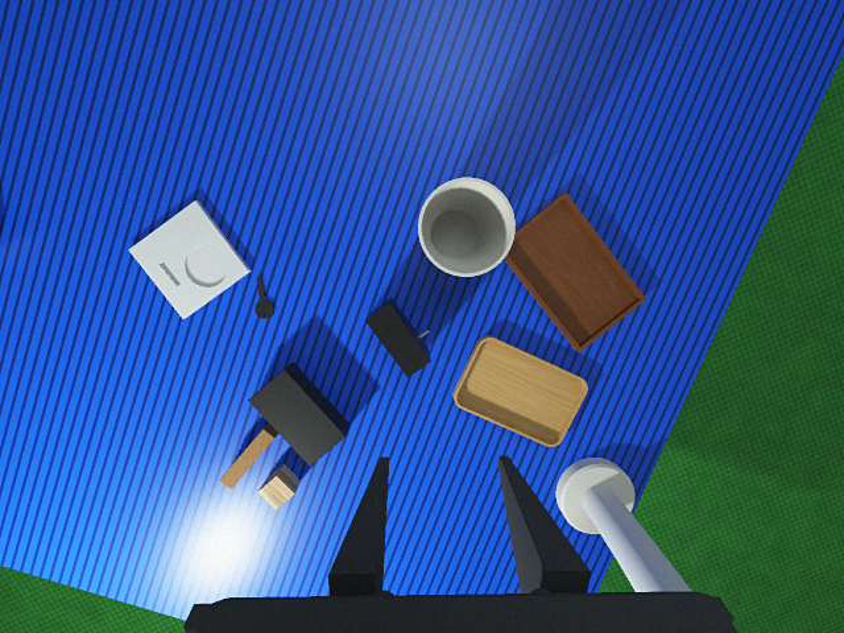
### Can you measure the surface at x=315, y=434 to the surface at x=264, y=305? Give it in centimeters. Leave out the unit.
16

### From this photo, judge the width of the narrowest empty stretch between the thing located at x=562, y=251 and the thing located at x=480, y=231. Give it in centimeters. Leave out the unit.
2

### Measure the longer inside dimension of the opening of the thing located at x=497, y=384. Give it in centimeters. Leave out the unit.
13

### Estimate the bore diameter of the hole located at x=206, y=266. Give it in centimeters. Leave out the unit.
5

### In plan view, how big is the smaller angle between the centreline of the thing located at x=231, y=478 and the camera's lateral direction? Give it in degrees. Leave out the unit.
49

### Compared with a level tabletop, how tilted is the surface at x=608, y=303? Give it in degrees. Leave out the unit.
0

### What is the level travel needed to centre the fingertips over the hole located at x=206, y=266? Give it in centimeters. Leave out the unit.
24

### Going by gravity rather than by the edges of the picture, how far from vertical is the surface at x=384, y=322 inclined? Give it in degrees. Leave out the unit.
90

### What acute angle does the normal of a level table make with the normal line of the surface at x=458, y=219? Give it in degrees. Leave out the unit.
1

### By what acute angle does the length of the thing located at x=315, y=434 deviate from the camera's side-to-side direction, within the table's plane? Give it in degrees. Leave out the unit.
50

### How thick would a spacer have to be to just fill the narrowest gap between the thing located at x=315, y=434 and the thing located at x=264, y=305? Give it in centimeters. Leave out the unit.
6

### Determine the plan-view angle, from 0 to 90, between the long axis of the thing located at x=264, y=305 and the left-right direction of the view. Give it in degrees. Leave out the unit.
84

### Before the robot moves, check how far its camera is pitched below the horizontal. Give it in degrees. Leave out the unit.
82

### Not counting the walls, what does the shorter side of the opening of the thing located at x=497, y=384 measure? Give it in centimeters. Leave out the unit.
8

